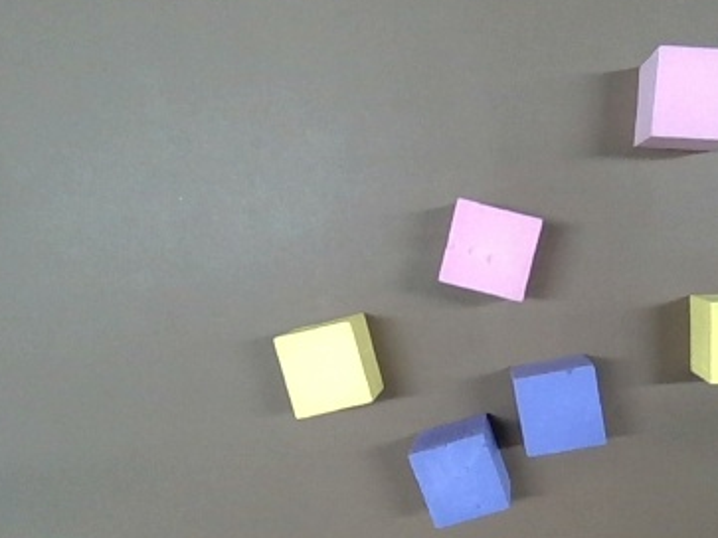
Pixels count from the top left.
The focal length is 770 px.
When swapping the yellow block at (331, 370) and the bluish foam cube at (457, 463), which object travels toward the right of the frame: the bluish foam cube at (457, 463) or the yellow block at (331, 370)? The yellow block
If the robot collected items in top-down order as shown in the photo, which of the yellow block at (331, 370) or the bluish foam cube at (457, 463) would be collected later? The bluish foam cube
If you crop this photo a little at a time from the bottom edge, which of the yellow block at (331, 370) or the bluish foam cube at (457, 463) gets cut off first? The bluish foam cube
Dragging the mouse pointer from the yellow block at (331, 370) to the bluish foam cube at (457, 463) in this image, which way would it move, left or right? Right
